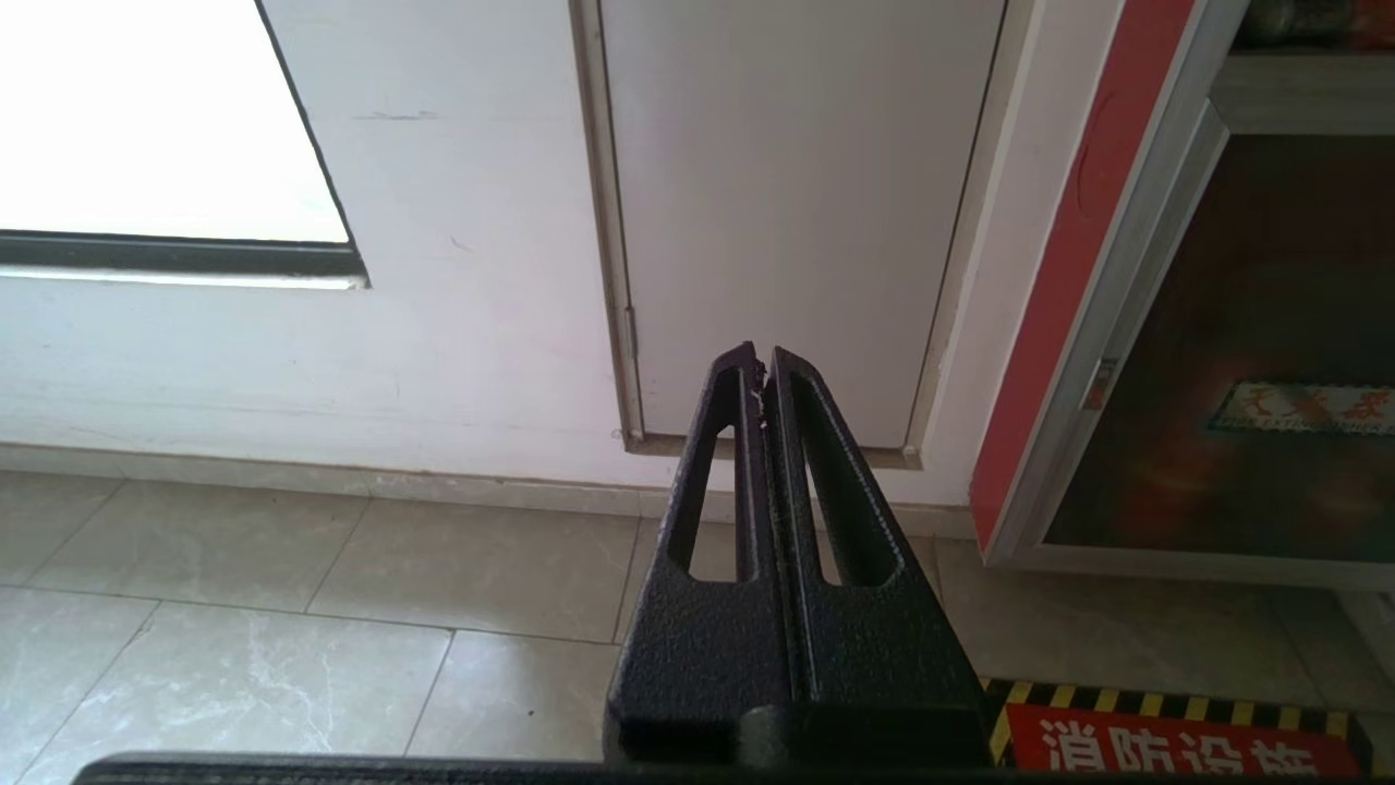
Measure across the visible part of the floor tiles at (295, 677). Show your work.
True span ~ 62.2 cm
Edge pixels: (86, 696), (440, 664)
Apparent span = sqrt((440 - 86)**2 + (696 - 664)**2) = 355 px
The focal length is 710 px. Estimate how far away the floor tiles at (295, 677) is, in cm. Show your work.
Distance = focal length * true span / apparent span = 710 * 62.2 / 355 = 124.4 cm
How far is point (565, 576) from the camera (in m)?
1.389
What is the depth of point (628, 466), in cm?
142.4
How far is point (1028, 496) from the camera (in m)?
1.079
